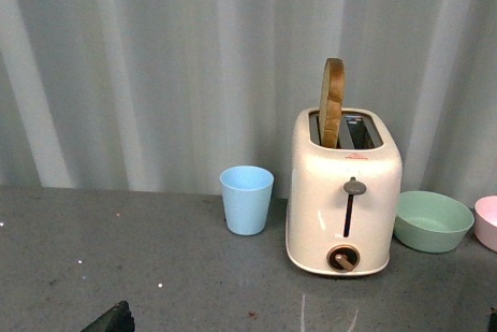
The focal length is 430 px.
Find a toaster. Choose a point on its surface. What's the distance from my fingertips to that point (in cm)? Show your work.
Where the fingertips would meet: at (307, 318), depth: about 10.2 cm
Toaster: at (346, 186), depth: about 46.7 cm
Ahead = object depth - fingertip depth = 46.7 - 10.2 = 36.5 cm
Right of the fingertips: about 7.4 cm
Down from the fingertips: about -6.6 cm
Distance = sqrt(ahead^2 + right^2 + down^2) = sqrt(36.5^2 + 7.4^2 + (-6.6)^2) = 37.8 cm
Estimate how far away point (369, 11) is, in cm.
61.5
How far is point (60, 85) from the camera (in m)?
0.668
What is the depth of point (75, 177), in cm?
75.8
